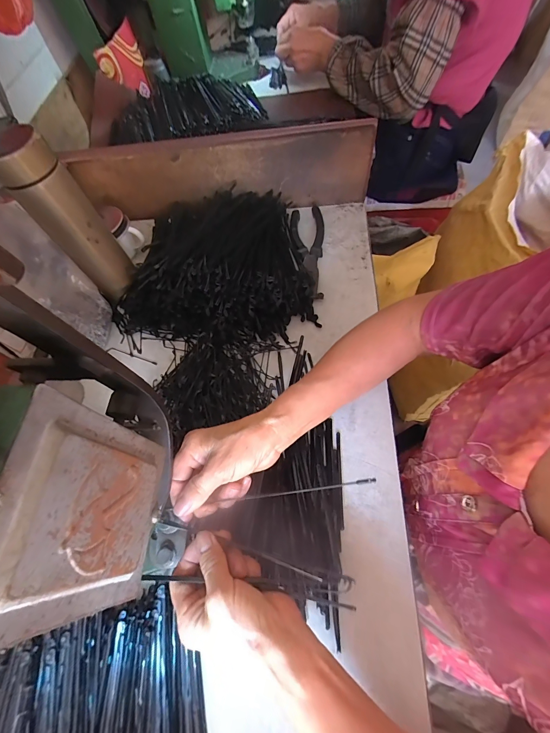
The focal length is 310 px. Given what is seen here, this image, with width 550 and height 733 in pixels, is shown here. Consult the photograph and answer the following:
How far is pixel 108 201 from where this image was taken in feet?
1.789

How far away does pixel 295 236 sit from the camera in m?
0.496

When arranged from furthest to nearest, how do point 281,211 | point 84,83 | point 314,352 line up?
point 84,83
point 281,211
point 314,352

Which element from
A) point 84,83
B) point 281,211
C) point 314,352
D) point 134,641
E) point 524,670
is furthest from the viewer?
point 84,83

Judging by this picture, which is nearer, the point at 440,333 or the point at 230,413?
the point at 440,333

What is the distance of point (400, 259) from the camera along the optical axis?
0.639 metres

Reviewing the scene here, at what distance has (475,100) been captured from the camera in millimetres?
689

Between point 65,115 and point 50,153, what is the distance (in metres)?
0.467

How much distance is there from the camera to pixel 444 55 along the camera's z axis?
54.9 centimetres

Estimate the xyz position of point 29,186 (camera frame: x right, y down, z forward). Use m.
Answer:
(-0.257, -0.189, 0.330)

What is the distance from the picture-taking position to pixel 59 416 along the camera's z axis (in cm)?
13.5

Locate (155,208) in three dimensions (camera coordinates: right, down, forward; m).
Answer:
(-0.212, -0.281, 0.559)

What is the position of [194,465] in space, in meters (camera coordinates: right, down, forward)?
(-0.072, 0.089, 0.281)

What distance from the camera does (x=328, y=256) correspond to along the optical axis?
1.575 feet

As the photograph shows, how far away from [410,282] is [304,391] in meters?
0.461

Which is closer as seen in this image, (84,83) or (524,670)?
(524,670)

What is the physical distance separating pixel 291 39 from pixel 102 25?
0.402 m

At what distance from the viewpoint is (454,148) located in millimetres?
746

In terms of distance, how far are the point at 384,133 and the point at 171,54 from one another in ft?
1.719

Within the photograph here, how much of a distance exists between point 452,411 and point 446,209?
2.742 ft

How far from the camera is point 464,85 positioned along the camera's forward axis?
2.087ft

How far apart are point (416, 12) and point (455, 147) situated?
32.3 centimetres

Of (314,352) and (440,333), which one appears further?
(314,352)
